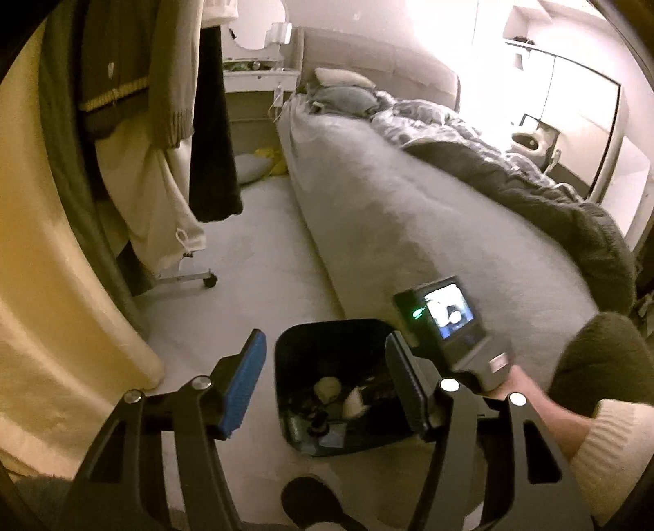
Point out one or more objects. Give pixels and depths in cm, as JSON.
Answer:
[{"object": "bin", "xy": [327, 339], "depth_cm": 43.2}, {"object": "bed", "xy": [409, 229], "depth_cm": 42.6}, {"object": "floor", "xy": [254, 253], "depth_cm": 91.9}]

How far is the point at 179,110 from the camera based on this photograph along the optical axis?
242 mm

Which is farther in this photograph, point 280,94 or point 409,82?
point 409,82

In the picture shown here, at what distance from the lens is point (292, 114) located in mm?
1247

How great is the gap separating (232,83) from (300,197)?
0.957 metres

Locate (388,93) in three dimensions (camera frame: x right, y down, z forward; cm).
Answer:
(48.3, -134.5, 153.3)

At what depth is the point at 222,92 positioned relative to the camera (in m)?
0.407

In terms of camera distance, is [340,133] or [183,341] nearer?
[183,341]

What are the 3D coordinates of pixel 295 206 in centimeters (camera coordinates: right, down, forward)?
(-14.2, -30.5, 118.8)

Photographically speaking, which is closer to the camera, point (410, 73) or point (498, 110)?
point (410, 73)

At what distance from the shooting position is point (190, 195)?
52.0 cm

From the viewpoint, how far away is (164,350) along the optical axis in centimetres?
58.6

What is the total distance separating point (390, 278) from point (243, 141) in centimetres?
162.2

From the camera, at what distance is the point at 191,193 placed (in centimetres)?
51.9

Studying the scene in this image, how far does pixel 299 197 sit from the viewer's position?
3.443ft

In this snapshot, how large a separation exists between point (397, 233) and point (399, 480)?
506 millimetres

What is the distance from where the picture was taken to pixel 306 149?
38.48 inches

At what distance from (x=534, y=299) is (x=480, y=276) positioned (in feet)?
0.348
